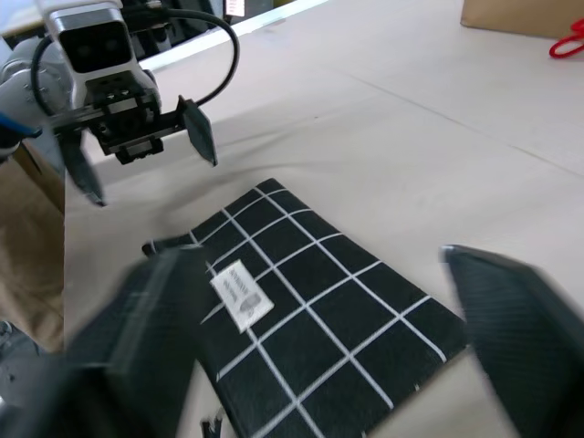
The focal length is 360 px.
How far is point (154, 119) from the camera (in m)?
0.294
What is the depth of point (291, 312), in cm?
21.9
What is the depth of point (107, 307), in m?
0.064
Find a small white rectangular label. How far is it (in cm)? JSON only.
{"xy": [246, 301], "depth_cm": 23.6}
